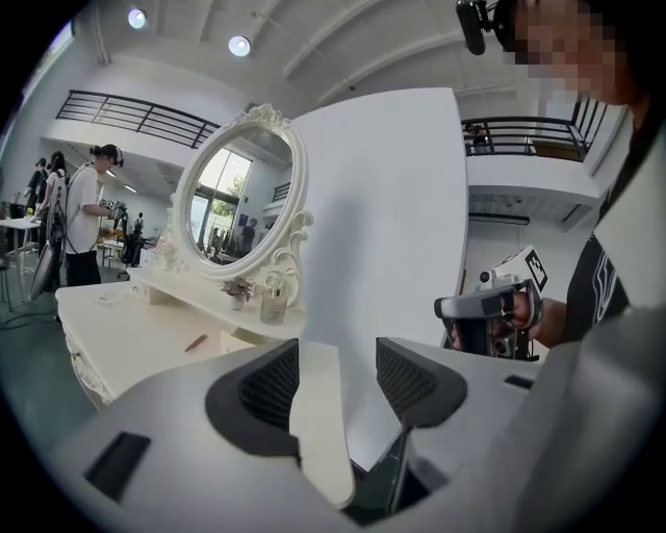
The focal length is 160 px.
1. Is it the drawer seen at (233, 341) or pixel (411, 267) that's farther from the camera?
Of the drawer seen at (233, 341) and pixel (411, 267), the one sitting further away is pixel (411, 267).
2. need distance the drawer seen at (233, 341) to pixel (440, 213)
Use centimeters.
The direct distance between the drawer seen at (233, 341) and pixel (440, 213) works out to 69.6 centimetres.
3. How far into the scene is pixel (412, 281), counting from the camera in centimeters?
Pixel (412, 281) appears at a camera distance of 49.9 centimetres.
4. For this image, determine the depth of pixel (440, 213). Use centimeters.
The photo places pixel (440, 213) at a depth of 45.9 centimetres.
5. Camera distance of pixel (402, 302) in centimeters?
Pixel (402, 302) is at a depth of 51.1 centimetres.
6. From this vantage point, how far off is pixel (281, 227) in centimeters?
The distance between the lens and pixel (281, 227) is 45.8 centimetres.
